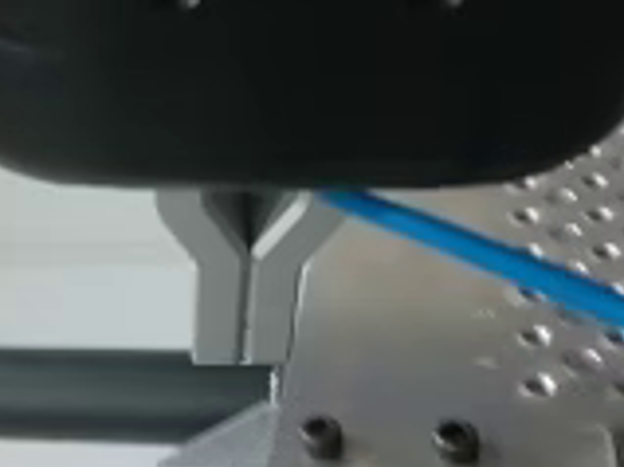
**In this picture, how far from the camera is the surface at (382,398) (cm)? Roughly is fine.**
Maybe 30 cm.

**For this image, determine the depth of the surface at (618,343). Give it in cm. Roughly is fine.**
About 31 cm.

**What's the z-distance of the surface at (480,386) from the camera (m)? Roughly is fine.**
The camera is 0.30 m from the surface at (480,386).

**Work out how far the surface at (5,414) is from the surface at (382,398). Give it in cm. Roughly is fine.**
Just about 13 cm.

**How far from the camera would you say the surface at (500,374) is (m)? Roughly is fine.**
Looks like 0.30 m.

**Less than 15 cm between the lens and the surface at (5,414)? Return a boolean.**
false

